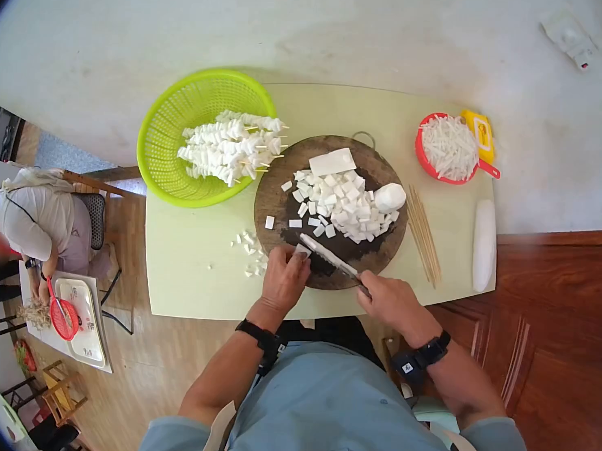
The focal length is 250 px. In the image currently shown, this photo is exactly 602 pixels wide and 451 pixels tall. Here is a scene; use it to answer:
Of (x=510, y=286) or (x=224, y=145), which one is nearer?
(x=224, y=145)

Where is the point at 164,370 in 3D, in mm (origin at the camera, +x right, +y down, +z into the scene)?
(-814, 841, 1122)

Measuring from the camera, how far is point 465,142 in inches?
17.85

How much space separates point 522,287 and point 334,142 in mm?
622

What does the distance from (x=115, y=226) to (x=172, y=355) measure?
2.607 feet

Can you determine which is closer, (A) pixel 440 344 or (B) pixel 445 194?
(A) pixel 440 344

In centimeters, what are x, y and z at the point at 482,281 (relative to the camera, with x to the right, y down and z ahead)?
(48.1, 15.3, 52.7)

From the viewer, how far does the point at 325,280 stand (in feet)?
1.683

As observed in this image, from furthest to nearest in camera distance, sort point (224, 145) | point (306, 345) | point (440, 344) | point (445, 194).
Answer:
point (445, 194), point (306, 345), point (224, 145), point (440, 344)

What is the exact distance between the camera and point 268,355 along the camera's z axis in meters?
0.409

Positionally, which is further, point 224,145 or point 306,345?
point 306,345

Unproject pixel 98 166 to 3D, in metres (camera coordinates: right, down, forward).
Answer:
(-1.134, -0.320, 1.021)

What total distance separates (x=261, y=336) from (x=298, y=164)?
13.59 inches

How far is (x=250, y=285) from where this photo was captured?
0.536 m

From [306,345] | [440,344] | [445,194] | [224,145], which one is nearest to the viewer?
[440,344]

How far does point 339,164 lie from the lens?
1.654 feet

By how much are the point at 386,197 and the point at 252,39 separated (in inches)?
16.50

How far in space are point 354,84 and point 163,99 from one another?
0.469 m

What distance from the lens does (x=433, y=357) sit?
31.1cm

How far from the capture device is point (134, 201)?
45.72 inches

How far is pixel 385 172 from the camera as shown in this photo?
20.90 inches

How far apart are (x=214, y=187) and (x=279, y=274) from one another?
0.254m

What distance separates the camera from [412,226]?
0.567 meters
